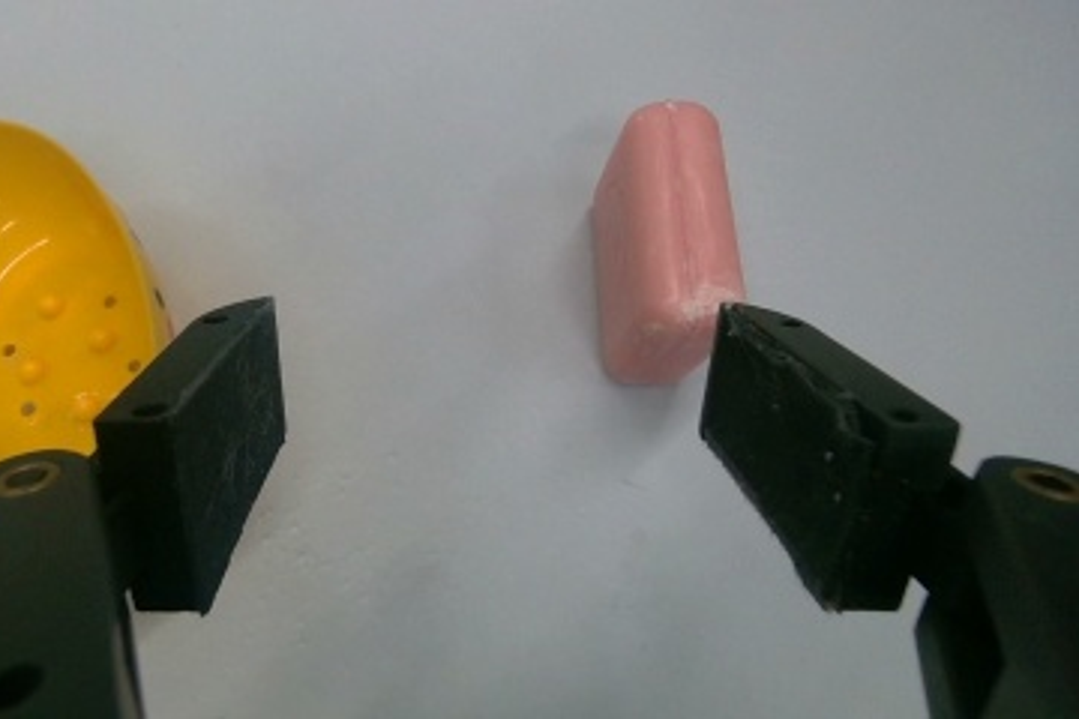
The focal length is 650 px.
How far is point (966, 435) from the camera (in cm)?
22.0
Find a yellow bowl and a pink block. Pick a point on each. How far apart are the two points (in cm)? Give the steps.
Yellow bowl: pixel (4, 313), depth: about 19.7 cm
Pink block: pixel (666, 253), depth: about 18.0 cm
Difference across the image: about 19.6 cm
Depth difference = 19.7 - 18.0 = 1.7 cm
Straight-line distance = sqrt(difference across the image^2 + depth difference^2) = sqrt(19.6^2 + 1.7^2) = 19.7 cm
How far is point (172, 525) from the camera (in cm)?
7.5
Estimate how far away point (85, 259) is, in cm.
20.2
